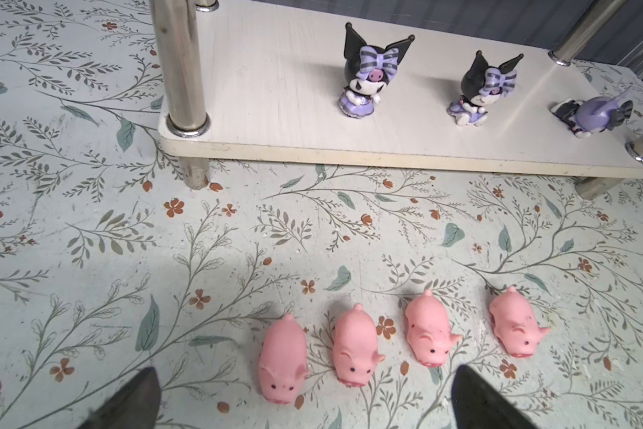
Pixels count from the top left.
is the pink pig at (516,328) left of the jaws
no
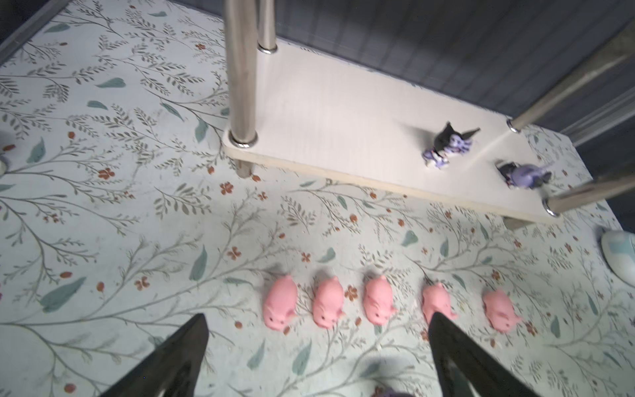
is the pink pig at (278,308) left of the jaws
yes
